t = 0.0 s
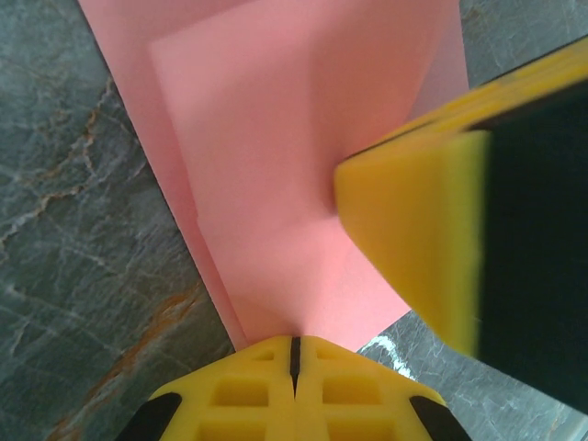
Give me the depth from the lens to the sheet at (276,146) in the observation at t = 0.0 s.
About 7.9 cm.
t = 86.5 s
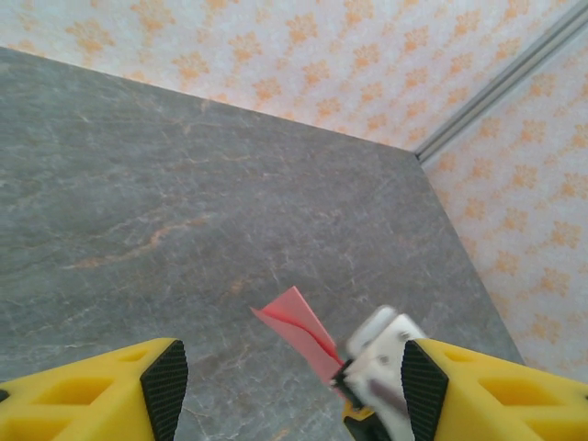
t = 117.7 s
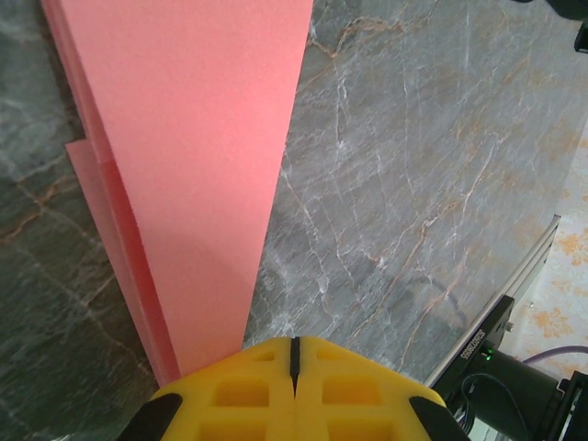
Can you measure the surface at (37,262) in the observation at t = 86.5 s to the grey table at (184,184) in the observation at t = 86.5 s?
About 19.8 cm.
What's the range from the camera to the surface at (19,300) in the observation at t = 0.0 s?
About 6.3 cm.
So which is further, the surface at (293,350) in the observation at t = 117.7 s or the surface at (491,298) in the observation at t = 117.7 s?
The surface at (491,298) in the observation at t = 117.7 s.
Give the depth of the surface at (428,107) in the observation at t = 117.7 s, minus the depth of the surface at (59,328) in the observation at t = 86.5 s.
-20.1 cm.
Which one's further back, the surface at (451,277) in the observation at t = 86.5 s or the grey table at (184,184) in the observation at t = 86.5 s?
The surface at (451,277) in the observation at t = 86.5 s.
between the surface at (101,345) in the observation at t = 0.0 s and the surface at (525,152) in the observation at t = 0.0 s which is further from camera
The surface at (101,345) in the observation at t = 0.0 s.
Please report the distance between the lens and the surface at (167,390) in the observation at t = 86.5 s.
About 8.2 cm.
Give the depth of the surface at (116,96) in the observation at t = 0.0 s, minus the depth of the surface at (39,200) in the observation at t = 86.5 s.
-32.0 cm.
